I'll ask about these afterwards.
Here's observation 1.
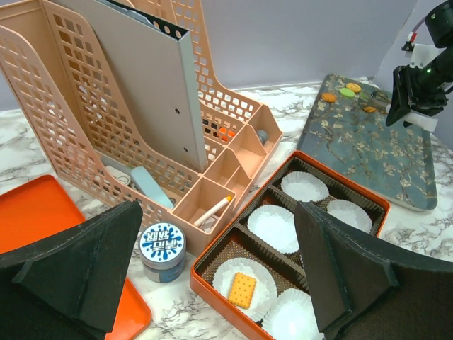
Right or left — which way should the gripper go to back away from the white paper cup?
left

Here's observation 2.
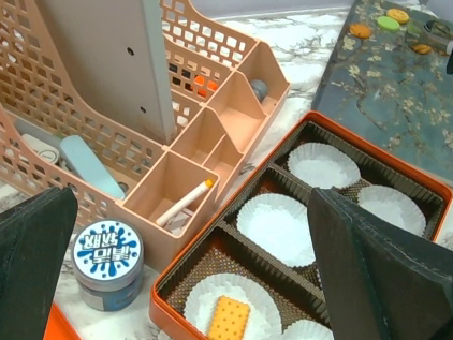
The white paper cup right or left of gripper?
right

